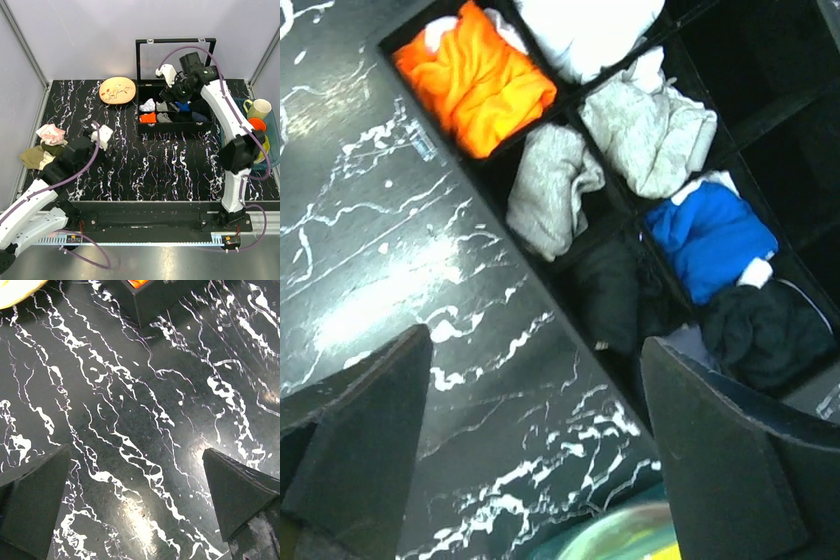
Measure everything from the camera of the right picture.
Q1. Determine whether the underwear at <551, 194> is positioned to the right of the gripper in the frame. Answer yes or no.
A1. Yes.

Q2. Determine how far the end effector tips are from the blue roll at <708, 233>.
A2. Estimated at 21.3 centimetres.

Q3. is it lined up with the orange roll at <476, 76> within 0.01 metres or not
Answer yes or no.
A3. No.

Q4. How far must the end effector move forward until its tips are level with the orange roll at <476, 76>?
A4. The orange roll at <476, 76>: 19.2 centimetres.

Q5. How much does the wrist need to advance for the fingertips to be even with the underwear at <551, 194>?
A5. Close to 16.4 centimetres.

